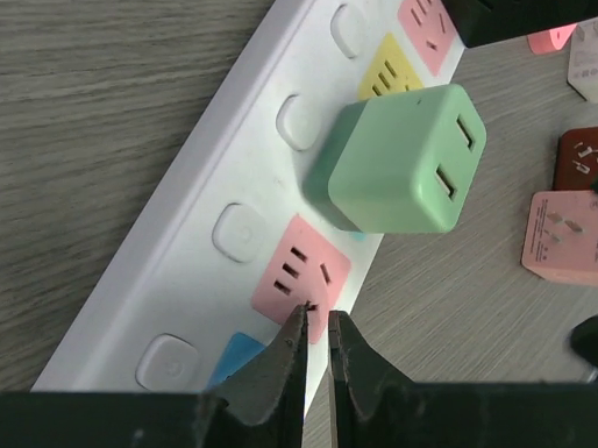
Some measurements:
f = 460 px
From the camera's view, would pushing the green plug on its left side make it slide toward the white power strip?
no
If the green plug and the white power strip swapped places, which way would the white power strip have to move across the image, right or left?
right
